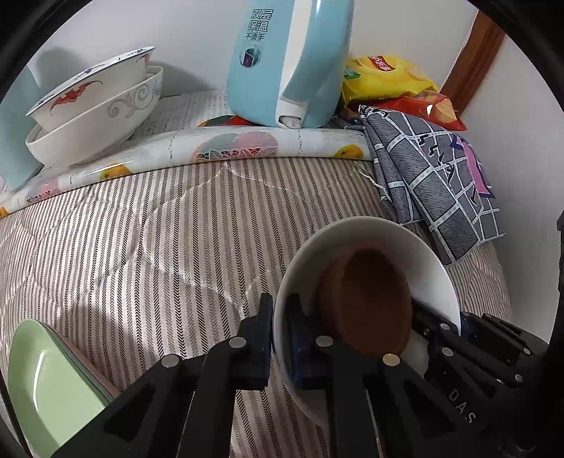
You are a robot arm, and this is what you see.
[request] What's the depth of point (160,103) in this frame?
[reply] About 24.0 centimetres from the camera.
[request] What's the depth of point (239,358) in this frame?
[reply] About 7.2 centimetres from the camera.
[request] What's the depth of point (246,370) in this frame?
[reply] About 6.7 centimetres from the camera.
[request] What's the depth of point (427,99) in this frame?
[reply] About 21.3 centimetres from the camera.
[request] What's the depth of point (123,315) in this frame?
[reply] About 12.1 centimetres from the camera.
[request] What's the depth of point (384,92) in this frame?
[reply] About 23.0 centimetres from the camera.
